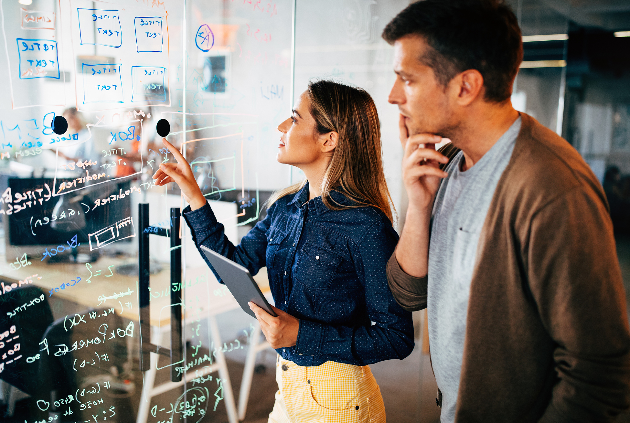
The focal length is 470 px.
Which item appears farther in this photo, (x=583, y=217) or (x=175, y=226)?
(x=175, y=226)

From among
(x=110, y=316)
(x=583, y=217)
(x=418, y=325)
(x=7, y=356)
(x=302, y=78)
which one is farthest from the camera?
(x=418, y=325)

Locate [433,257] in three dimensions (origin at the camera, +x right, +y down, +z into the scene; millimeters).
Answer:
(283, 109, 1113)

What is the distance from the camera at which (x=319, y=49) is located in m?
2.18

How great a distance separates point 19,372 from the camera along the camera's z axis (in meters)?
1.15

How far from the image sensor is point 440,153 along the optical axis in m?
1.00

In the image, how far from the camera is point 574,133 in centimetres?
540

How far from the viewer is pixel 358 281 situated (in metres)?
1.31

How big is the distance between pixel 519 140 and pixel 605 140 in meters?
5.23

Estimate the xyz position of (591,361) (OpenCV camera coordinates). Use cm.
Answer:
(48, 26, 81)

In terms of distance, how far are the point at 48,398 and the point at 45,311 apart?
0.23 m

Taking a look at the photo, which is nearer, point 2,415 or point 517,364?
point 517,364

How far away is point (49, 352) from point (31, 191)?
421 millimetres

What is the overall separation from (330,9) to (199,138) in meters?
1.04

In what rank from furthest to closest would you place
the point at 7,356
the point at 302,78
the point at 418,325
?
the point at 418,325 → the point at 302,78 → the point at 7,356

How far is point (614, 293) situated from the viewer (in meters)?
0.81

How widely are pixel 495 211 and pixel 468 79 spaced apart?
0.27m

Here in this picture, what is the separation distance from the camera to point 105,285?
1336mm

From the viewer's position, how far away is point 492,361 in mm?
906

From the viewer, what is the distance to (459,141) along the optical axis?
1001 millimetres

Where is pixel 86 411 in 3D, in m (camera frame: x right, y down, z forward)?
(-0.64, 0.56, 1.30)

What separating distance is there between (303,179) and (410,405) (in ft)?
6.32

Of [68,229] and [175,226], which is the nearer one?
[68,229]
